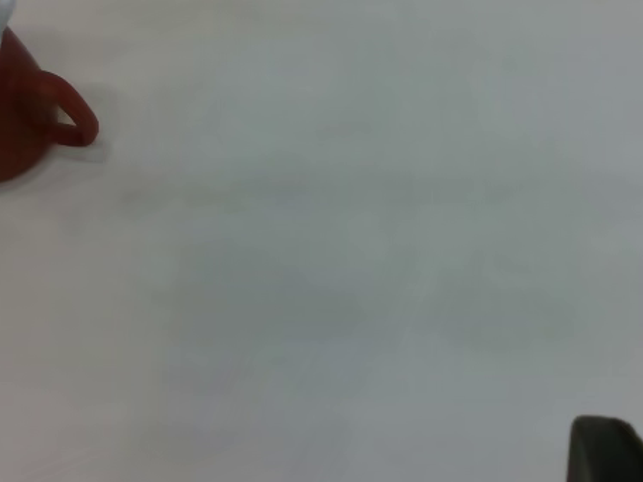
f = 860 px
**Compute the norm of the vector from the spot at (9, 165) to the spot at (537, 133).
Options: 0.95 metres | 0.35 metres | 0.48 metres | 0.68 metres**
0.35 metres

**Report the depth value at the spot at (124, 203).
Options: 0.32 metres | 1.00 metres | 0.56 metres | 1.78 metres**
0.56 metres

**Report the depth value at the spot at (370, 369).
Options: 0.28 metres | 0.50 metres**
0.50 metres

